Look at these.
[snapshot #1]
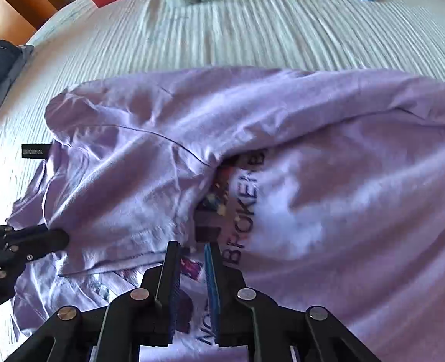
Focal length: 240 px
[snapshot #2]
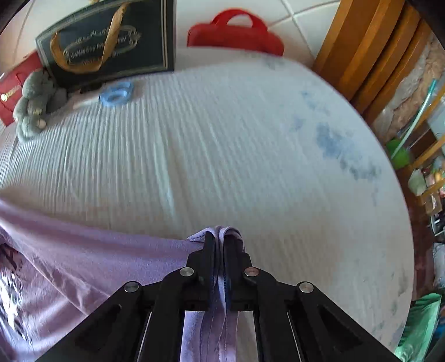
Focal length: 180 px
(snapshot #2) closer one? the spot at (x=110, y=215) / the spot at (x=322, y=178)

spot at (x=110, y=215)

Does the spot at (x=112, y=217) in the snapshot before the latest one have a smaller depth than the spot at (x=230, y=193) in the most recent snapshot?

Yes

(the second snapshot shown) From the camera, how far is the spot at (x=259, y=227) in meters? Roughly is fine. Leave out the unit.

0.18

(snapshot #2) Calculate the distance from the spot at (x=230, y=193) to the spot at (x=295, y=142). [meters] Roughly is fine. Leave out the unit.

0.13

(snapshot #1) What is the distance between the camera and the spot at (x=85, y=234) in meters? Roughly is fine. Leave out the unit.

0.15

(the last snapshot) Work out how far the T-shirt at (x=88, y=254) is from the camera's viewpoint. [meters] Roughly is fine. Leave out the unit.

0.12

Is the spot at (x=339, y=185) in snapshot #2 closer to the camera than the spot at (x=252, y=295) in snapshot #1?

No

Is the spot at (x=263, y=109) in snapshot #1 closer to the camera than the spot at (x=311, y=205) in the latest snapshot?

Yes

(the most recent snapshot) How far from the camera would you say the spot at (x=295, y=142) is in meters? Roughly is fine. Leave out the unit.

0.24

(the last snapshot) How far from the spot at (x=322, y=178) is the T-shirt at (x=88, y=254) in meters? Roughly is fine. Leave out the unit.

0.29

